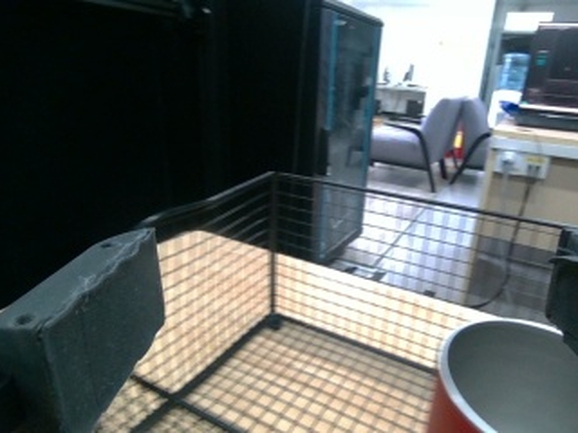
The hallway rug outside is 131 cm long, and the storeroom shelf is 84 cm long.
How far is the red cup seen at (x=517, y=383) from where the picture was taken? 19 cm.
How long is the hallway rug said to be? 131 cm
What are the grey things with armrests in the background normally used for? Sitting on
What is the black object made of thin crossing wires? A wire basket
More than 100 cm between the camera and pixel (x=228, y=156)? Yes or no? Yes.
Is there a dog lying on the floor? No
